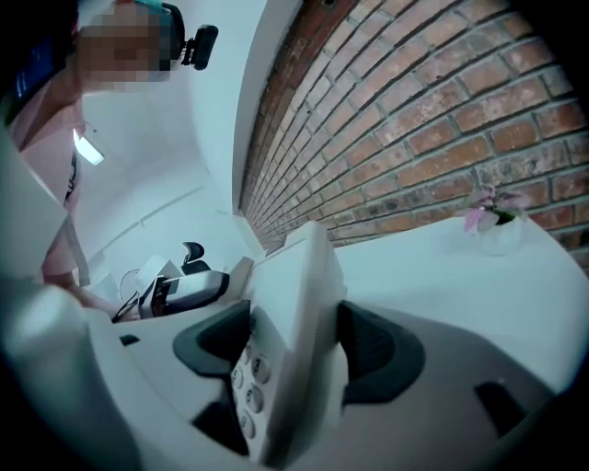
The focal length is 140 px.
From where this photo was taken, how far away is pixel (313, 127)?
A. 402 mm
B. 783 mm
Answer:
A
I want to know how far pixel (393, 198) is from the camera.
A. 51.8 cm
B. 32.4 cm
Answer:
B
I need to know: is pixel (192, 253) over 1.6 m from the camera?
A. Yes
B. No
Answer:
B
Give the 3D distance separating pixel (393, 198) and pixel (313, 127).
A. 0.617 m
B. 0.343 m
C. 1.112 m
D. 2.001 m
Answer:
B
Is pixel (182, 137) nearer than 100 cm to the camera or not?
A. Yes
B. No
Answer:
B
